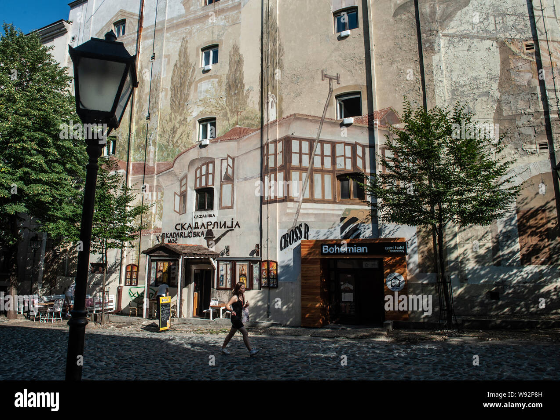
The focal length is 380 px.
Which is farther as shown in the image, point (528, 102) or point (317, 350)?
point (528, 102)

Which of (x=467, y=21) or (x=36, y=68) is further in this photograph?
(x=36, y=68)

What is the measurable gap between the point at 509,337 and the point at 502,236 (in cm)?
472

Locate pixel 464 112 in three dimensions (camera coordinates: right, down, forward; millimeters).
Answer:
(7888, -4151, 16064)

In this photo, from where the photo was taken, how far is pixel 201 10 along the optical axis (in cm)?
2165

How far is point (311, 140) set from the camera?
17131 mm

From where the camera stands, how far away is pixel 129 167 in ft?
71.4

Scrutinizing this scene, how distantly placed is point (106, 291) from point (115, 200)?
4.43m

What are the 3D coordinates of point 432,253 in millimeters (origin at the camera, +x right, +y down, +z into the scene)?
(6123, 1747, 15088)

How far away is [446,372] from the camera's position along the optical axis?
7983 millimetres

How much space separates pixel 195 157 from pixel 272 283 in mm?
7962

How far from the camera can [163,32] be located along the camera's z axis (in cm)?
2264

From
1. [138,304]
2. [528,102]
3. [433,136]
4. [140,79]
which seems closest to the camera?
[433,136]

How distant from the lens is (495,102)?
16147 millimetres

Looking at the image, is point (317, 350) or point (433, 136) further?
point (433, 136)

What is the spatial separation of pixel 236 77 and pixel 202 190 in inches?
244

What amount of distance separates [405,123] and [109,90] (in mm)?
14106

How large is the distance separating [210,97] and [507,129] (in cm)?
1422

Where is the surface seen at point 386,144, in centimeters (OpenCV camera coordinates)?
(401, -244, 1410)

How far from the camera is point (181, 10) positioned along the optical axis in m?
22.3

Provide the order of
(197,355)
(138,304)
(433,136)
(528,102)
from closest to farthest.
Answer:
(197,355) < (433,136) < (528,102) < (138,304)

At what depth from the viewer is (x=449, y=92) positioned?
16.4 metres

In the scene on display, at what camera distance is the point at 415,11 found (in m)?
17.2
